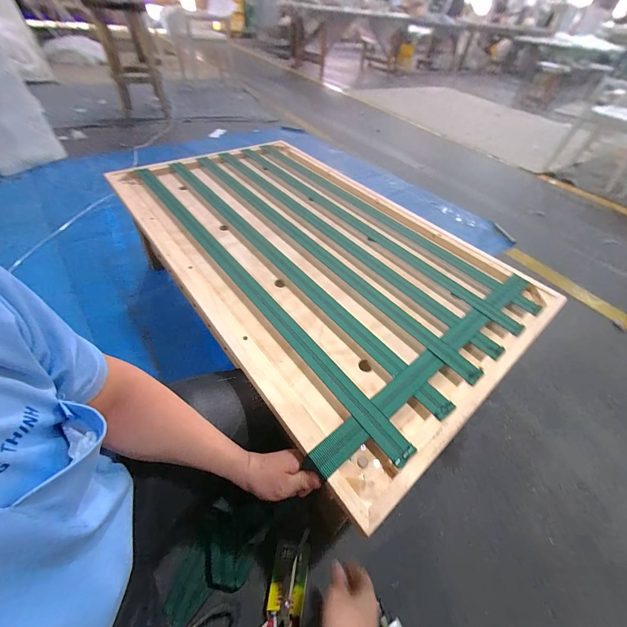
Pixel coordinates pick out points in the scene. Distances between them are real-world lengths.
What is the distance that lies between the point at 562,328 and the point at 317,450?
1.110 metres

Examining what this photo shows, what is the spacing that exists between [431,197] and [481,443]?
4.910 ft

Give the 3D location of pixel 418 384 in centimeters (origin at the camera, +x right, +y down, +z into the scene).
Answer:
(19.2, 13.1, 50.3)

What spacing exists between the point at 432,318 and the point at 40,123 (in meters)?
2.492

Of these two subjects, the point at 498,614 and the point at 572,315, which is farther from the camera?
the point at 572,315

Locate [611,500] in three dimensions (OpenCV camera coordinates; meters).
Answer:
(0.790, 0.496, 0.728)

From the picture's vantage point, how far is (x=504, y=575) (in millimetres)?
633

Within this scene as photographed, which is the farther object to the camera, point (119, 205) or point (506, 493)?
point (119, 205)

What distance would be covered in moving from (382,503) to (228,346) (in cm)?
36.6

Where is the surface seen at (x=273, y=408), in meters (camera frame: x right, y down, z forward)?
(-0.067, 0.158, 0.457)

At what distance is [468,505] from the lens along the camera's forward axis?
0.728m

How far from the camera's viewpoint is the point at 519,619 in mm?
580

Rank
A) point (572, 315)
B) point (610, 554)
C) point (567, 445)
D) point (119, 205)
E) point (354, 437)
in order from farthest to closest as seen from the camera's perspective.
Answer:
point (119, 205) → point (572, 315) → point (567, 445) → point (610, 554) → point (354, 437)

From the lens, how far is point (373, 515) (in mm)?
370

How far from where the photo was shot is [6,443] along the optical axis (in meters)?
0.182

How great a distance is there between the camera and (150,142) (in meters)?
2.136

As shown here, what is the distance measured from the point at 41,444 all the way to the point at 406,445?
433mm

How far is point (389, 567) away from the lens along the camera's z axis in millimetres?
632

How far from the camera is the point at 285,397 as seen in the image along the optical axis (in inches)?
18.58

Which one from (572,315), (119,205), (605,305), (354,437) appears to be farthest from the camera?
(119,205)

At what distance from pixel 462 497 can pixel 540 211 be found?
1.847 meters

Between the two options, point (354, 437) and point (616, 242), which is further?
point (616, 242)

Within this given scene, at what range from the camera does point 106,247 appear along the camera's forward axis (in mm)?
1240
